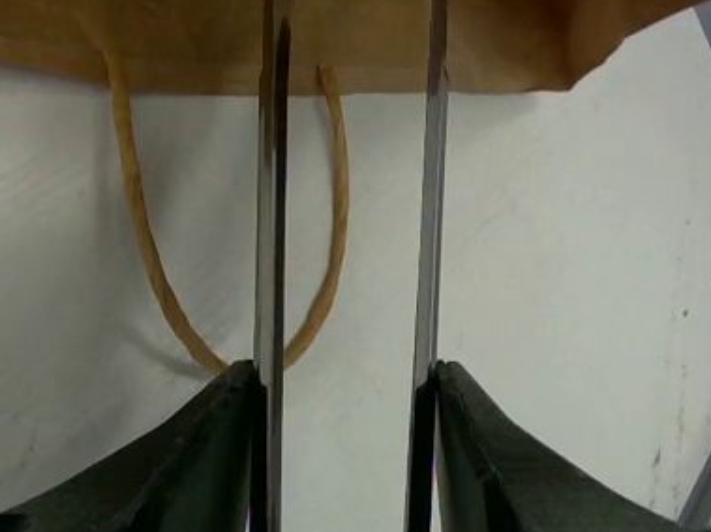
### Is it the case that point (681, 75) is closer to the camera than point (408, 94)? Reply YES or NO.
NO

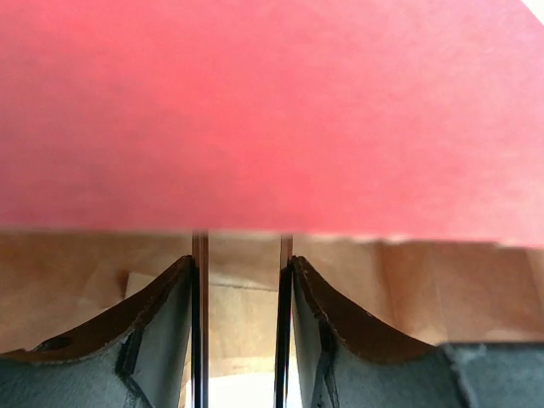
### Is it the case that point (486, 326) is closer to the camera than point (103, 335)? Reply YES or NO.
NO

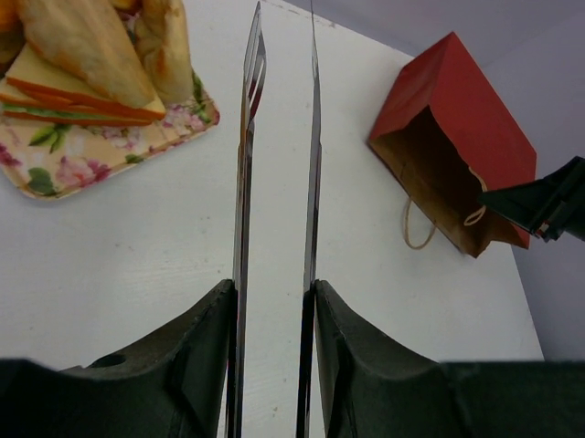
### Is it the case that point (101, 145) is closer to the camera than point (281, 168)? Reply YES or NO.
YES

